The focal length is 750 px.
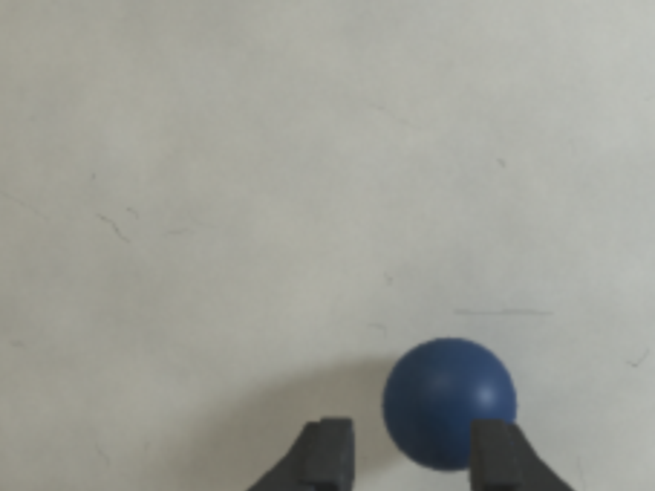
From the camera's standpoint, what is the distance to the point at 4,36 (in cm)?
24.2

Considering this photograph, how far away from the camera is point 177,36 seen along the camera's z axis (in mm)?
233

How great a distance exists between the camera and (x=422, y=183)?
0.227m

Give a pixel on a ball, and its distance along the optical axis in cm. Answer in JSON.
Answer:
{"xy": [445, 400], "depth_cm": 19.4}

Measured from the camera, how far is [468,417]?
0.192 m

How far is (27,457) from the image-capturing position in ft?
0.847

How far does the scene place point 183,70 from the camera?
9.21 inches

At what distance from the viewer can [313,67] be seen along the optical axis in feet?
0.747
